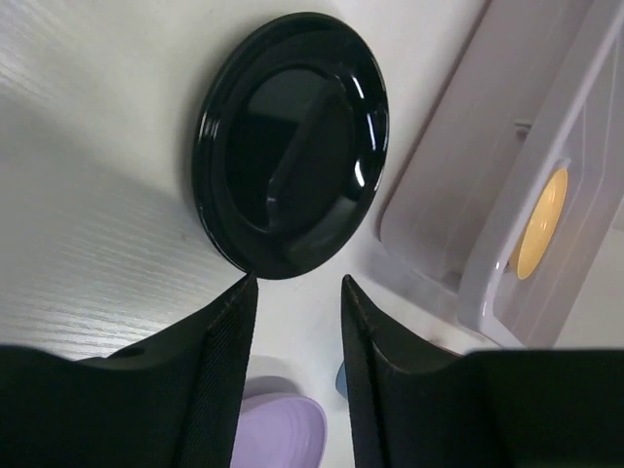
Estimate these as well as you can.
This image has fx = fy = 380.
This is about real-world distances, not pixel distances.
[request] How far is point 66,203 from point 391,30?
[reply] Just about 227 mm.
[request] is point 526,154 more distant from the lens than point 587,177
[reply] No.
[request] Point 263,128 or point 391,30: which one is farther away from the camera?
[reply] Point 391,30 is further.
